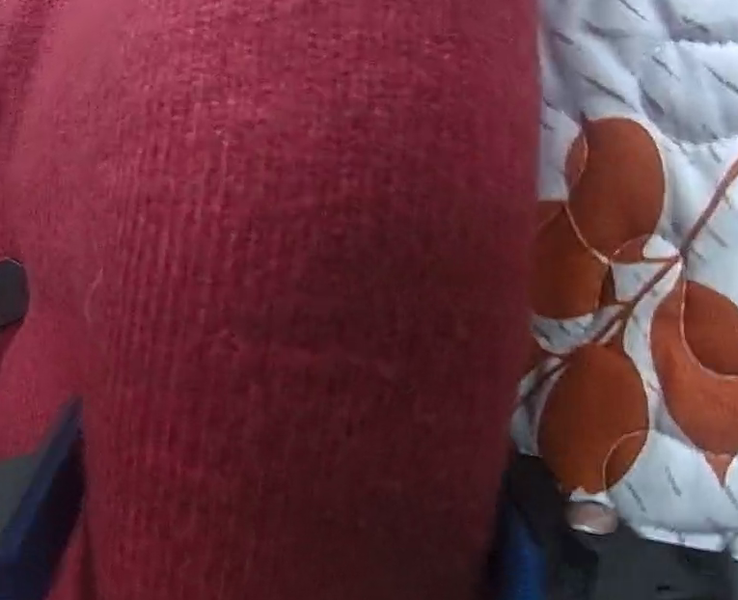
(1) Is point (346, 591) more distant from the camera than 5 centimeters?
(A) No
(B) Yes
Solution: B
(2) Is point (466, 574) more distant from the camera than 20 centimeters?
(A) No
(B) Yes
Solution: A
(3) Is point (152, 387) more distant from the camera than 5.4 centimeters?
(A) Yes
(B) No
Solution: A
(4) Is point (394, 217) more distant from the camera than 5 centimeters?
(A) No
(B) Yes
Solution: B
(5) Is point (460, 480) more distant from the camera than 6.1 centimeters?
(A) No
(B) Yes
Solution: B
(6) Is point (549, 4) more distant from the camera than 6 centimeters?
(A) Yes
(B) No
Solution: A
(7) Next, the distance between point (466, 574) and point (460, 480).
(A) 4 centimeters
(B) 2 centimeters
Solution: B
